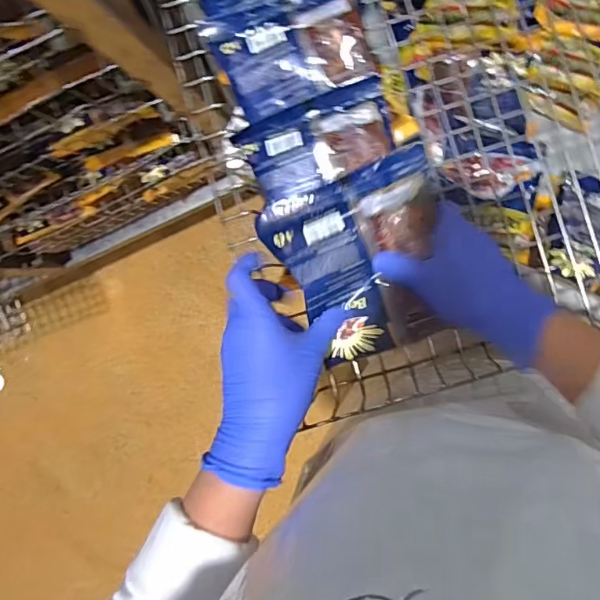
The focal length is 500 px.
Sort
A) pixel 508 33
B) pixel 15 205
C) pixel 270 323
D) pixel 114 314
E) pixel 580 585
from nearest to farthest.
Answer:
pixel 580 585 → pixel 270 323 → pixel 508 33 → pixel 15 205 → pixel 114 314

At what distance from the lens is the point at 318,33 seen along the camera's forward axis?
431 mm

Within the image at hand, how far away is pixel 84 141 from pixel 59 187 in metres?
0.180

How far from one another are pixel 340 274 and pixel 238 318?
86mm

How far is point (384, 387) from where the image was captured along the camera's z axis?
18.50 inches

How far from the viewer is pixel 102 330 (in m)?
1.407

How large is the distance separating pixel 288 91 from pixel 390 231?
176 millimetres

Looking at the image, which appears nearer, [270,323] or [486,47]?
[270,323]

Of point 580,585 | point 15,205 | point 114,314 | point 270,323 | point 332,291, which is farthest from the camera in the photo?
point 114,314

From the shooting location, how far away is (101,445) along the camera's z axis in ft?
4.880

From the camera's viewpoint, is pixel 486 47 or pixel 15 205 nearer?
pixel 486 47

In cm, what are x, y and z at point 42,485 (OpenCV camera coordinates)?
(-69.1, 50.0, 151.8)

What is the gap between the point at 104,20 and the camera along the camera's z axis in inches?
16.66

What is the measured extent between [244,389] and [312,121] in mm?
250

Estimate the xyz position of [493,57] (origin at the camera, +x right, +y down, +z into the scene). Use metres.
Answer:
(0.249, -0.311, 0.584)

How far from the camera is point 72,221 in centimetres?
96.9

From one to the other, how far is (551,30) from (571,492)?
605mm

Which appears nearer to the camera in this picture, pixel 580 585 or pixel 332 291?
pixel 580 585

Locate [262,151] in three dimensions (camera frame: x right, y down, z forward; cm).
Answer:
(-3.2, -13.7, 45.0)

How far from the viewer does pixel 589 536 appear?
16.3 centimetres

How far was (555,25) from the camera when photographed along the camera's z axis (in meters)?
0.569

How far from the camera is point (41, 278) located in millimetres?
1173

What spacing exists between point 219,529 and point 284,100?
0.353m
